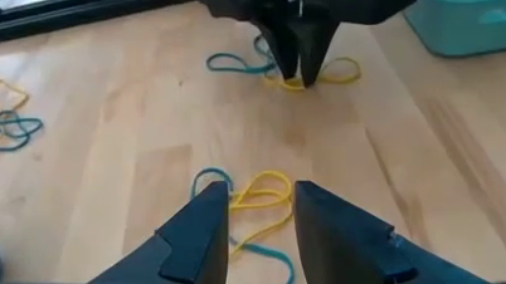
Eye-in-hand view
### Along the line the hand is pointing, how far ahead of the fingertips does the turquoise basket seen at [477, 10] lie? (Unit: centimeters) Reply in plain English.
The turquoise basket seen at [477, 10] lies ahead of the gripper tips, along the gripper axis, by 24 centimetres.

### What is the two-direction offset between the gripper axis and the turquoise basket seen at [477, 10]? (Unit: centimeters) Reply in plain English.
The sideways and vertical offset from the gripper's axis to the turquoise basket seen at [477, 10] is 19 centimetres to the right and 4 centimetres up.

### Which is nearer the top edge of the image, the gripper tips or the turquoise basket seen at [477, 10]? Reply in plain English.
The turquoise basket seen at [477, 10] is nearer the top of the image than the gripper tips.

